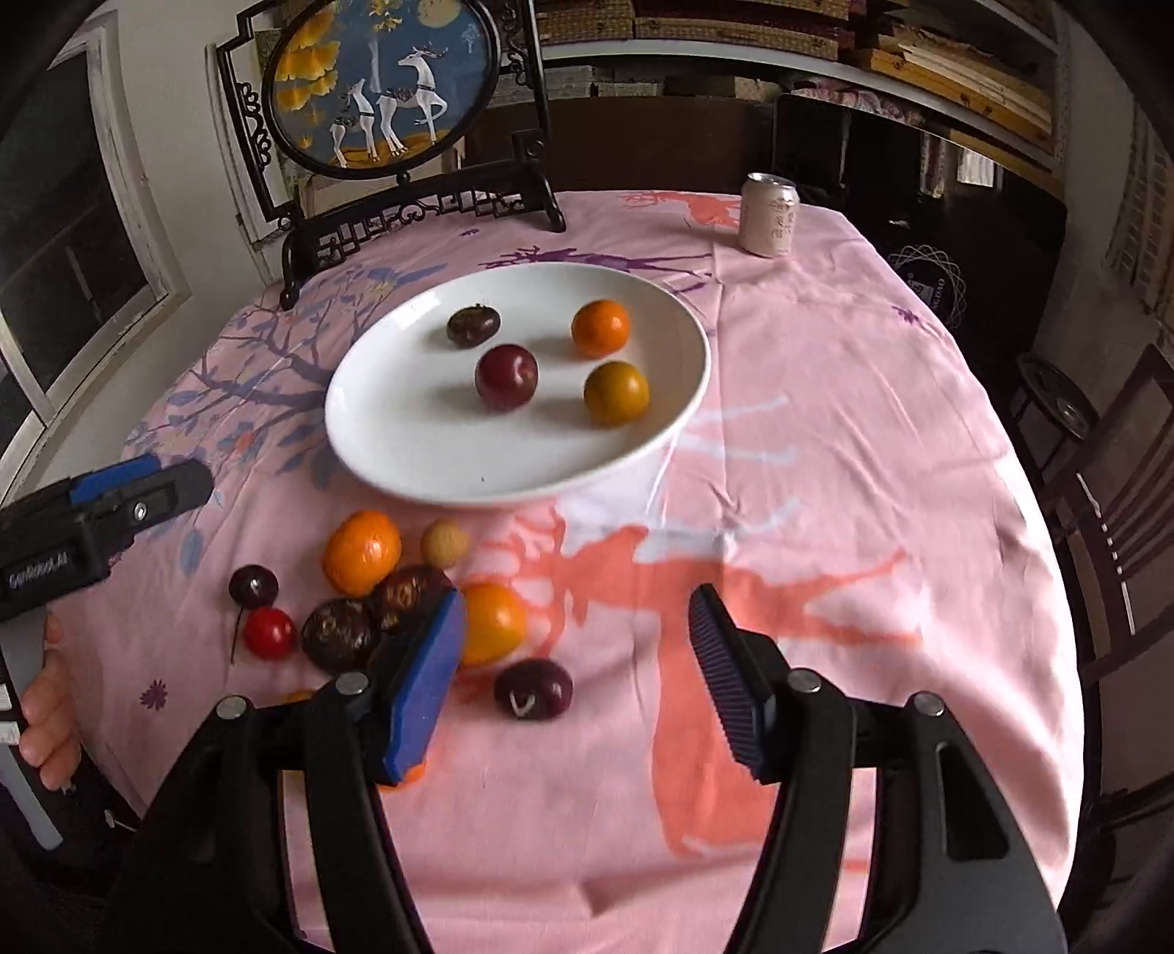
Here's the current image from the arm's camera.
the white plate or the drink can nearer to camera The white plate, it seems.
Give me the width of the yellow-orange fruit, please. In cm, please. It's about 3.7cm across.
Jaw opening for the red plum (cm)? Looks like 3.9cm.
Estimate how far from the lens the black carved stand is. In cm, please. 48.7cm from the camera.
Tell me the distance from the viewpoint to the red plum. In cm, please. Somewhere near 25.9cm.
